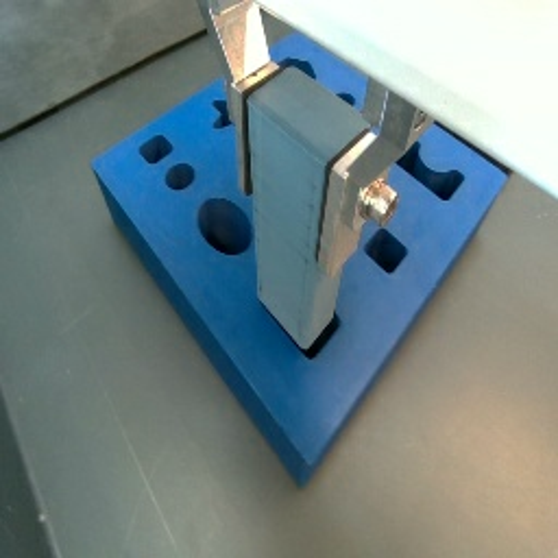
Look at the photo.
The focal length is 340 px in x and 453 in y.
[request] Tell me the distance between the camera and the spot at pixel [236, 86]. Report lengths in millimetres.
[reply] Roughly 129 mm.
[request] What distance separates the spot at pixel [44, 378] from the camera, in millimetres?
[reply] 232 mm or so.
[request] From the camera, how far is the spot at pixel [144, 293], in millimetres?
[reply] 263 mm.
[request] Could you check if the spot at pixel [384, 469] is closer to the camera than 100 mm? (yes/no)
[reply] no
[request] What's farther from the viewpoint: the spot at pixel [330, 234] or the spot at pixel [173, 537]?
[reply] I'd go with the spot at pixel [173, 537].
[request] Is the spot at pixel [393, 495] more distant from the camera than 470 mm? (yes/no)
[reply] no
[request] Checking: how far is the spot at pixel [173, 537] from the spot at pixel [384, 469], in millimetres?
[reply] 128 mm or so.
